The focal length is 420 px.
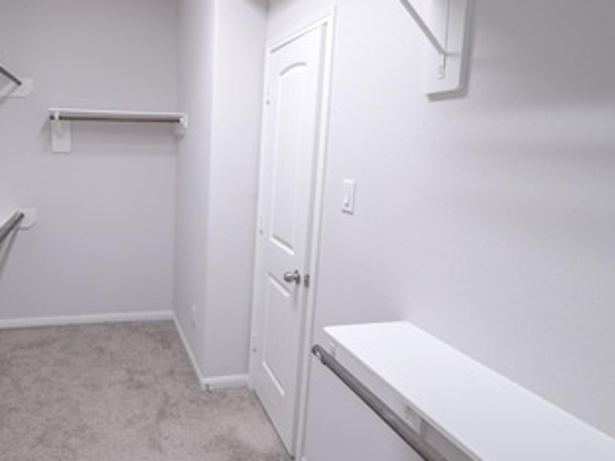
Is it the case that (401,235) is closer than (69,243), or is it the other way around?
(401,235)

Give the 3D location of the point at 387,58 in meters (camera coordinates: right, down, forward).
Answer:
(0.23, -0.58, 1.51)

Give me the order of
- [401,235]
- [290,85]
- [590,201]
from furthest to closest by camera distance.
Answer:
[290,85], [401,235], [590,201]

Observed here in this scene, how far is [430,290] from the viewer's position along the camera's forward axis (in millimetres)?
1412

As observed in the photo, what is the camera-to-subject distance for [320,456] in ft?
6.70

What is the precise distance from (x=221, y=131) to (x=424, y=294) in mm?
1477

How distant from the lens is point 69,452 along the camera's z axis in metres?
1.94

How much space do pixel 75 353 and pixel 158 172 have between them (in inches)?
60.9

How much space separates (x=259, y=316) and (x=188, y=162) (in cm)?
120

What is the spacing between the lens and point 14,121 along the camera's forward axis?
269 cm

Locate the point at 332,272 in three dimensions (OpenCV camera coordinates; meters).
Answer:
(0.05, 0.16, 1.85)

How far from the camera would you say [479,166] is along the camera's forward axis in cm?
125

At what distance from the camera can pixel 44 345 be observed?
283cm

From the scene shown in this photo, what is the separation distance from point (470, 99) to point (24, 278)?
329cm

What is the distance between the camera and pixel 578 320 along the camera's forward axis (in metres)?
1.08

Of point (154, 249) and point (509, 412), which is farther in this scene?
point (154, 249)

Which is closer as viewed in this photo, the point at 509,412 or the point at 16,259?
the point at 509,412

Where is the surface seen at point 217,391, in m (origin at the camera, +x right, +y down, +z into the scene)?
(-0.61, 1.01, 2.69)

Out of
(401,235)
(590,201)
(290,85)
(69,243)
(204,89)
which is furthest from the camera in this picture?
(69,243)

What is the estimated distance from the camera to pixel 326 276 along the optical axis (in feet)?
6.21

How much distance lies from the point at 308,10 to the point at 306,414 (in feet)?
6.18

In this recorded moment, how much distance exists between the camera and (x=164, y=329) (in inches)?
133

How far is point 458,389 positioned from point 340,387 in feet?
2.60
